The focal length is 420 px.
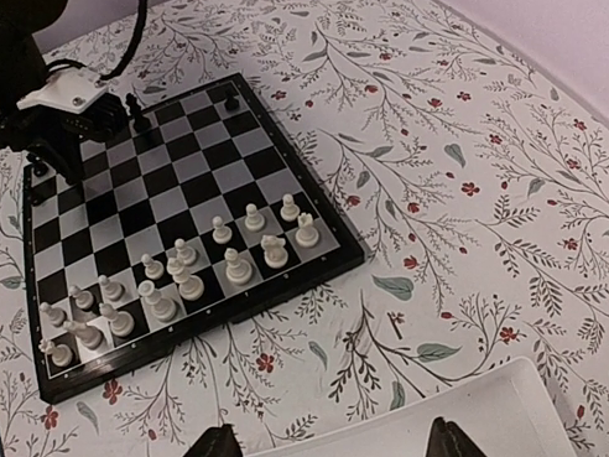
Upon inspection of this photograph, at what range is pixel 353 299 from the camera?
12.43 inches

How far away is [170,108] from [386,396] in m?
0.366

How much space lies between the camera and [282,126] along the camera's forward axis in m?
0.431

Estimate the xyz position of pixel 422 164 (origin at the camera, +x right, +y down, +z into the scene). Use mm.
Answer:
(112, -61, 388)

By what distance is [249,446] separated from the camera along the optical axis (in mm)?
258

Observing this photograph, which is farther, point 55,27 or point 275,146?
point 55,27

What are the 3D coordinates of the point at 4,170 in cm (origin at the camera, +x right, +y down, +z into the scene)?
(-38.3, -7.3, 44.2)

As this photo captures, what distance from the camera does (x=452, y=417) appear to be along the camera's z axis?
25.5 cm

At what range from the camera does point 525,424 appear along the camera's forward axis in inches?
9.61

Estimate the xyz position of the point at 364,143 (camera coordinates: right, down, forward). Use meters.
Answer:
(0.059, -0.085, 0.410)

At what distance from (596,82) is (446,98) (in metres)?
0.214

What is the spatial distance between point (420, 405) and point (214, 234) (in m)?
0.200

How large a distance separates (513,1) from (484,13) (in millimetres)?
63

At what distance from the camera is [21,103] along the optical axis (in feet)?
0.902

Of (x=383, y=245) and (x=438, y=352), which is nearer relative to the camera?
(x=438, y=352)

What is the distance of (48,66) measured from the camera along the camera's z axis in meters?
0.307

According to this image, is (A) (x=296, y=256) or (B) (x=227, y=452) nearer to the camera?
(B) (x=227, y=452)

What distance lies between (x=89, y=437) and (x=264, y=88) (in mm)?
399

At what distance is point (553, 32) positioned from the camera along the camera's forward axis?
44.9cm

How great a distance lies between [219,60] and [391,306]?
394mm

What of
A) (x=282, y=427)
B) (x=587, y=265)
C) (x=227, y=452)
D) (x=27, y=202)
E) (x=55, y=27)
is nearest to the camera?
(x=227, y=452)

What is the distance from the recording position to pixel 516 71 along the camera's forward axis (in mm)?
474

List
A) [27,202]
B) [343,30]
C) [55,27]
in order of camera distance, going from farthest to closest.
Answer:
[55,27] → [343,30] → [27,202]
